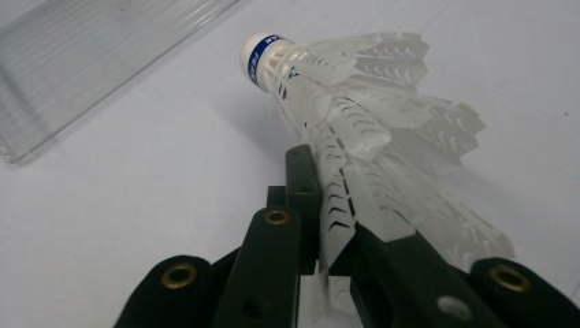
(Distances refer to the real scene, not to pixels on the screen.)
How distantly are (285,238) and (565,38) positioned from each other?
8.10 inches

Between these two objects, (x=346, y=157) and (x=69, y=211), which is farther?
(x=69, y=211)

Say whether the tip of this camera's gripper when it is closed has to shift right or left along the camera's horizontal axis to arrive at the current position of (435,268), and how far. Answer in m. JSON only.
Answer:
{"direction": "right", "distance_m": 0.019}

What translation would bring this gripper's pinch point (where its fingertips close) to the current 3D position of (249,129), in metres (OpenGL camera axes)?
(-0.031, 0.026, -0.054)

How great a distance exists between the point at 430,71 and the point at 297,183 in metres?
0.130

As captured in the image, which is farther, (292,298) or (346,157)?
(346,157)

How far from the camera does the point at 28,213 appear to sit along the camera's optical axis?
0.523ft

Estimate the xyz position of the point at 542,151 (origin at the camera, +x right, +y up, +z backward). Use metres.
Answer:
(0.117, 0.006, -0.137)

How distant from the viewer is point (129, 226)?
5.79 inches

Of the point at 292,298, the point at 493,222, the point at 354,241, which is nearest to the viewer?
the point at 292,298

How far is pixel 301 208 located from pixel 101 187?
0.437 feet

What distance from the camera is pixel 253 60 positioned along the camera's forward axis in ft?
0.470

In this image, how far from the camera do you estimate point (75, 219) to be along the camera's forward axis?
15.3 centimetres

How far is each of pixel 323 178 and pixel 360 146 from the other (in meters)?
0.015

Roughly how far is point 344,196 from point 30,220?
0.172 meters

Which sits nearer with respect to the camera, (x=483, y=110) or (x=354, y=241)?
(x=354, y=241)

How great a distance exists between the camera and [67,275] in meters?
0.139

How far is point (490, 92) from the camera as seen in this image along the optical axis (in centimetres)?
15.6

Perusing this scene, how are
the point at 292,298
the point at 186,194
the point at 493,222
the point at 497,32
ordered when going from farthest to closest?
the point at 497,32 → the point at 186,194 → the point at 493,222 → the point at 292,298

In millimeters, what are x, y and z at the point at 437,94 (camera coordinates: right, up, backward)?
(80, 37, -160)

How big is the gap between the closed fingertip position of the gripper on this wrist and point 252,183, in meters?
0.046

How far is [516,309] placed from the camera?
0.050 metres

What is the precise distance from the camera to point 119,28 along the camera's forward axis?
229mm

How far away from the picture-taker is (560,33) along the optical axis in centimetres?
16.9

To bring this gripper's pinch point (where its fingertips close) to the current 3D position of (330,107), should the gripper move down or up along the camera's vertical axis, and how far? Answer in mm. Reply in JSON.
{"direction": "up", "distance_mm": 26}

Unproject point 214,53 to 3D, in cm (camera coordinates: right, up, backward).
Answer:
(-5.1, 7.5, -20.1)

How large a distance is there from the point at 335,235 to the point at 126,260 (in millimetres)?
112
